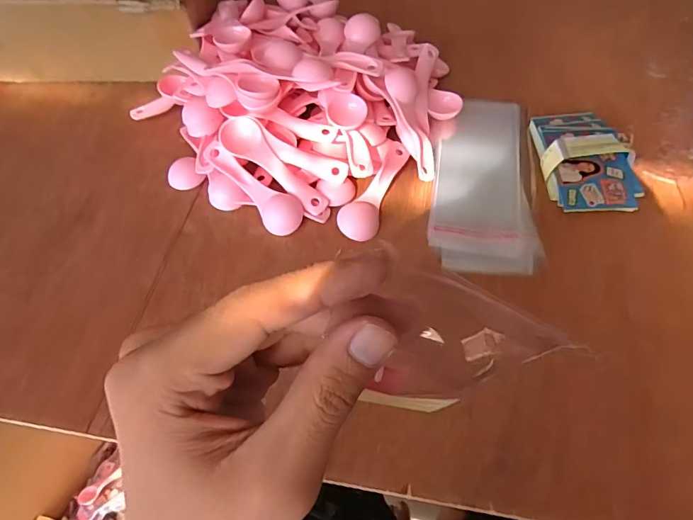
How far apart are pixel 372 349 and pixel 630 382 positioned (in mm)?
257

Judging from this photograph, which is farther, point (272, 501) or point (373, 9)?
point (373, 9)

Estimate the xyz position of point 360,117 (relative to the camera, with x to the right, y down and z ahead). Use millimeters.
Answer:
(12, -128, 414)

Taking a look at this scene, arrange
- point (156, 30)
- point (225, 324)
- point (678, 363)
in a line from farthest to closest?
point (156, 30) → point (678, 363) → point (225, 324)

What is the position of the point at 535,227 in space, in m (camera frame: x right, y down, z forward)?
(0.158, -0.028, 0.383)

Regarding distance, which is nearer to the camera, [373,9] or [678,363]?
[678,363]

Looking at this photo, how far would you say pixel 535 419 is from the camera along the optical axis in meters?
0.30

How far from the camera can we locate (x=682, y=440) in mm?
285

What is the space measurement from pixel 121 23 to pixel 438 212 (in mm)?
369

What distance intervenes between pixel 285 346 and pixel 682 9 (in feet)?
2.15

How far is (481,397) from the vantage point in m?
0.31

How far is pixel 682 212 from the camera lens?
390mm

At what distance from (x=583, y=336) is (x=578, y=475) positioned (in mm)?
95

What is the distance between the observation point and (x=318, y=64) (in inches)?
16.13

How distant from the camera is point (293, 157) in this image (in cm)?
39.8

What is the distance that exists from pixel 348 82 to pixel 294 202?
4.85 inches

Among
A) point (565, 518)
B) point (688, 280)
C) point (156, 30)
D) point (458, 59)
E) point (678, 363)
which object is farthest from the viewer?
point (458, 59)

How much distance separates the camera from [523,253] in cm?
37.1

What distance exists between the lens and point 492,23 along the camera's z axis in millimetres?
569

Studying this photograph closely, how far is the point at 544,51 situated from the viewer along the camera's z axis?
519 mm

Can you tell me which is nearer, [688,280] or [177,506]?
[177,506]

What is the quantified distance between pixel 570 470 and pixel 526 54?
43.9 centimetres

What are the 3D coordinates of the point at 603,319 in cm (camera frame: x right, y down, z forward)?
(18.8, 4.3, 33.6)
